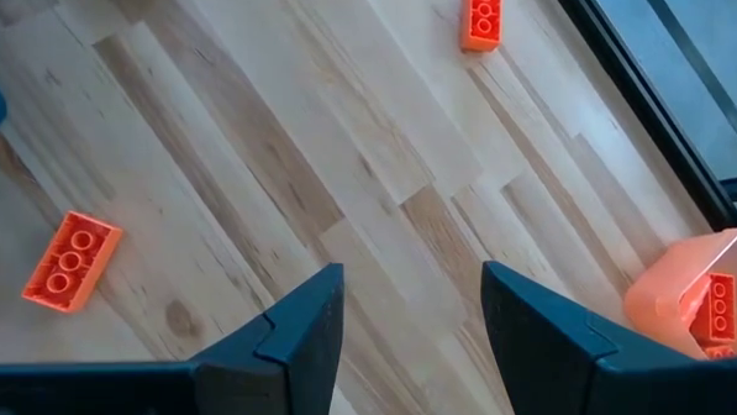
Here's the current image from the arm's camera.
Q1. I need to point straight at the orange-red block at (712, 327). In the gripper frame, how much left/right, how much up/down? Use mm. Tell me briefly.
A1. Move 320 mm to the right and 194 mm down.

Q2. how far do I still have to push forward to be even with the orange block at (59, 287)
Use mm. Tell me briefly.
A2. Looks like 147 mm.

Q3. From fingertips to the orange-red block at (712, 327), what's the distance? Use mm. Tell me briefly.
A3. That's about 442 mm.

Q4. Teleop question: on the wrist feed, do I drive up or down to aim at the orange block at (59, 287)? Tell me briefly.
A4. Direction: down.

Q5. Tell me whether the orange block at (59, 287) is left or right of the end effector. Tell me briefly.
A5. That's left.

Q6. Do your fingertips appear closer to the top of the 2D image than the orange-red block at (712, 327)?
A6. Yes.

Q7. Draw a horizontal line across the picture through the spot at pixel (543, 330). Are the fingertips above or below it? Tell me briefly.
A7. In the picture, the fingertips are above the spot at pixel (543, 330).

